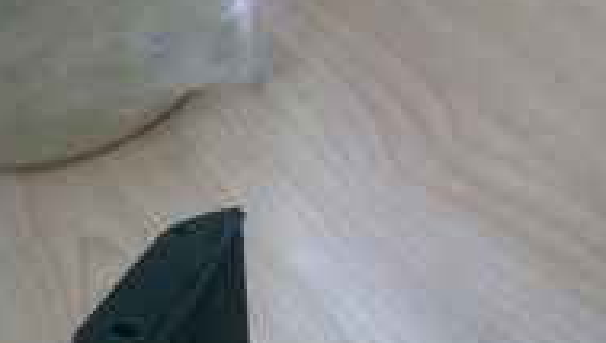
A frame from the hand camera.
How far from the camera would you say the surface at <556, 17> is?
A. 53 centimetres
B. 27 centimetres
B
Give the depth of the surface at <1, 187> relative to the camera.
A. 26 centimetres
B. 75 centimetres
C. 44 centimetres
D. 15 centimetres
A
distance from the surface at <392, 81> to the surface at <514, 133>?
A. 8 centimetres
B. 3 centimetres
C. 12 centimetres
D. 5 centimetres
D
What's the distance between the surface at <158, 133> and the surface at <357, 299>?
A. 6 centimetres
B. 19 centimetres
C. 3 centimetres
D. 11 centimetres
D
